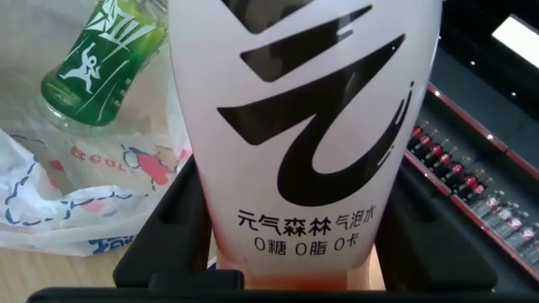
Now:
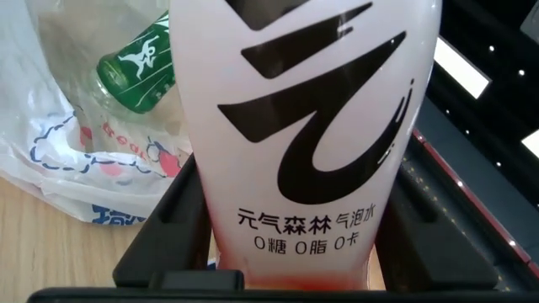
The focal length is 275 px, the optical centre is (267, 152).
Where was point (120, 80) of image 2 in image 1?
[71, 100]
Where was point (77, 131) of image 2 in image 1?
[45, 177]
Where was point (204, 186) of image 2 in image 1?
on the gripper
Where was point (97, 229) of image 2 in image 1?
[100, 258]
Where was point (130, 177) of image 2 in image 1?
[113, 207]
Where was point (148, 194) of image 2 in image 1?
[137, 214]
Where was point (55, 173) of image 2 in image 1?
[39, 228]
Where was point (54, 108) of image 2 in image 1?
[12, 160]
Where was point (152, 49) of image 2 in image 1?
[93, 58]
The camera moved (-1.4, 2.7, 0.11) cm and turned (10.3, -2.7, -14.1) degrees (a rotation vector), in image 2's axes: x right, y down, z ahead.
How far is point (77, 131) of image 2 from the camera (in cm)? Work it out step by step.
Same point in image 1: (45, 177)
Lens distortion: small
Without the rotation = (45, 177) rotated by (-10.3, 2.7, 14.1) degrees = (57, 173)
Shift in y = 173 - 131 = 42 px
Pixels from centre = 173 - 152 = 21 px
Depth = (focal length * move down - pixels from centre * move ahead) / shift = (275 * 2.7 - 21 * 0.11) / 42 = (742.5 - 2.31) / 42 = 740.19 / 42 = 17.6 cm
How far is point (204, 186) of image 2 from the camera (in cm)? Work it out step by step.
Same point in image 1: it moves with the camera, so can't triangulate
Estimated depth ≈ 8.1 cm
